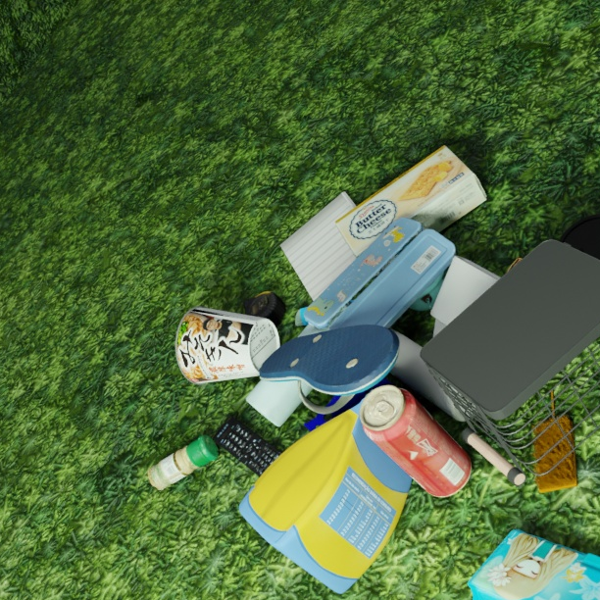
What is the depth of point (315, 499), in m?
1.008
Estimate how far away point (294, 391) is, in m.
1.258
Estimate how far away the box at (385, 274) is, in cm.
123.1
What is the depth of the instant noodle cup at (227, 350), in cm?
138.0
